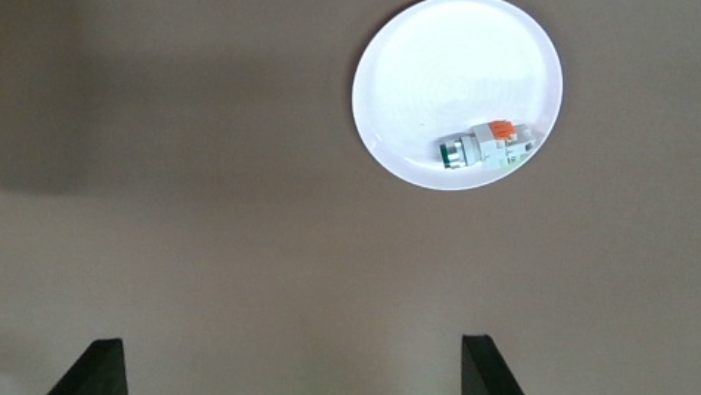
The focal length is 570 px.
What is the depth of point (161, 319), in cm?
65.0
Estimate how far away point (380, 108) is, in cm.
52.6
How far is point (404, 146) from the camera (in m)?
0.54
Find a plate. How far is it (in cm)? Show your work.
Location: (461, 62)
Endpoints: (352, 92), (561, 92)
Size in the image = 561 − 352 = 209 px
Physical size ≈ 18.7 cm
Distance = focal length × physical size / size in the image = 570 × 18.7 / 209 = 51.0 cm
